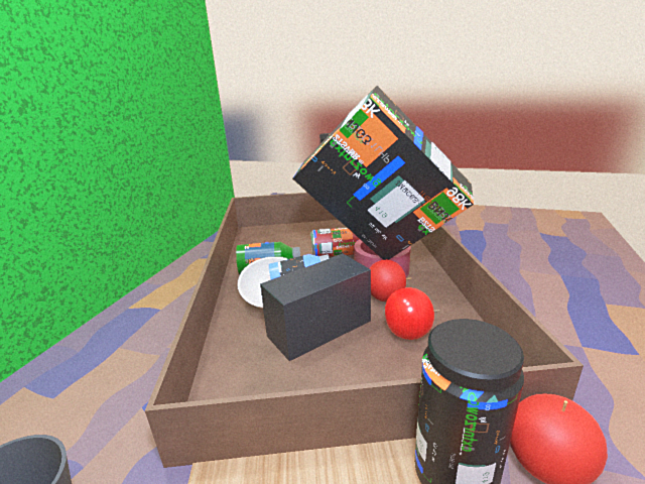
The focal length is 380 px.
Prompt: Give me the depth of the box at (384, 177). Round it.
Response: roughly 53 cm

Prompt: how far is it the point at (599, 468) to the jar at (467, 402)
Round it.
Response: roughly 14 cm

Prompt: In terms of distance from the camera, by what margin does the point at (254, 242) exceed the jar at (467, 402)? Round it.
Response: roughly 56 cm

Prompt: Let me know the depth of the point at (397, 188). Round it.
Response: roughly 53 cm

